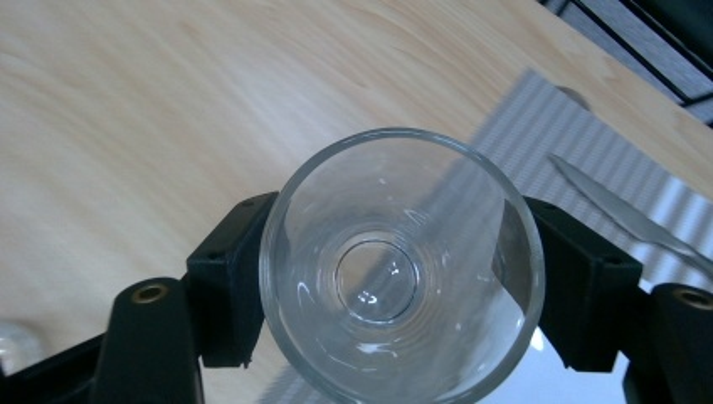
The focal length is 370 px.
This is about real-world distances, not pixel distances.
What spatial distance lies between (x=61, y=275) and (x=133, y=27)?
0.189 m

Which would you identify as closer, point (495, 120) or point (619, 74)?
point (495, 120)

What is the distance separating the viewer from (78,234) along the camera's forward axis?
0.232 metres

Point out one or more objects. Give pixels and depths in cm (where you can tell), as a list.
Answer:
- glass (401, 271)
- wooden table (126, 110): 26.1 cm
- knife (624, 209): 28.7 cm

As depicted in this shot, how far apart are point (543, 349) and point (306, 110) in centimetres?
24.0

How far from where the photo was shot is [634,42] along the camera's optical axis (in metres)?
1.086

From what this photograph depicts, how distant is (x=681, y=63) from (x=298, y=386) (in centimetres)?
140.7

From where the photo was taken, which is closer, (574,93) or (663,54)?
(574,93)

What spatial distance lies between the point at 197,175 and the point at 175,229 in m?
0.040

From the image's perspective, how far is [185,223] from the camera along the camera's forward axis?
0.244 meters

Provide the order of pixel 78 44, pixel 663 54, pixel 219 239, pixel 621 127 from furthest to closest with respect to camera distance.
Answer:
pixel 663 54 > pixel 621 127 > pixel 78 44 > pixel 219 239

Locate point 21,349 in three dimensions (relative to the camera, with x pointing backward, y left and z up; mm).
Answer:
(-211, 194, -86)

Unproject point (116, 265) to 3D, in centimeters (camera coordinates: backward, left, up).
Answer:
(-23.0, 15.2, -4.0)

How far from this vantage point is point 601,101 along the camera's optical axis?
12.65 inches

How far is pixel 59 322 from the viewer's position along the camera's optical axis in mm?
217

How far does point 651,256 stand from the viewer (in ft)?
0.926

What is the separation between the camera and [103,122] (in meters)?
0.256

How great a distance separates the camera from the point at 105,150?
250 millimetres
